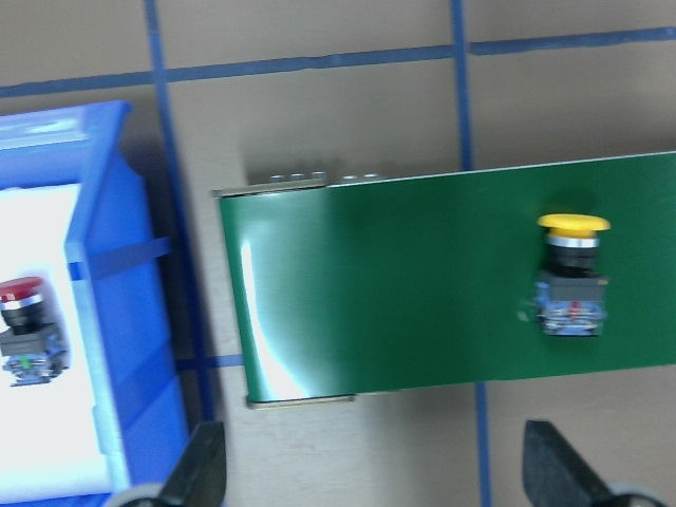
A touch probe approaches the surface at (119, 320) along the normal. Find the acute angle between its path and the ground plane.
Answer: 1°
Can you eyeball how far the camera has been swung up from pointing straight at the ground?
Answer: 8°
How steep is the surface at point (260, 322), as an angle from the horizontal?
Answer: 0°
